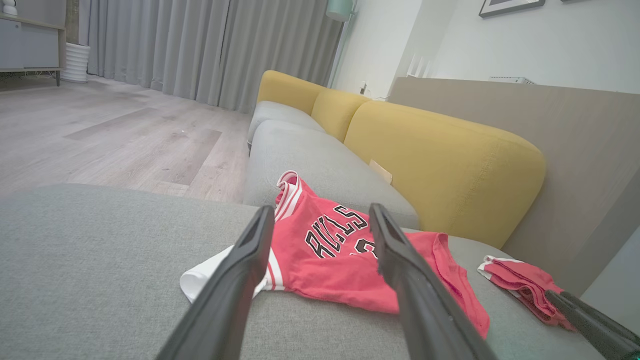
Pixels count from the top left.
Depth-wise, which is further back, the spot at pixel x=472, y=215 or the spot at pixel x=578, y=39? The spot at pixel x=578, y=39.
Seen from the camera, which is farther off, the spot at pixel x=127, y=84 or the spot at pixel x=136, y=257? The spot at pixel x=127, y=84.
Of the two, the spot at pixel x=240, y=67 and the spot at pixel x=374, y=54, which is closest to the camera? The spot at pixel x=374, y=54.
The spot at pixel x=315, y=144 — depth? Round it. 118 cm.
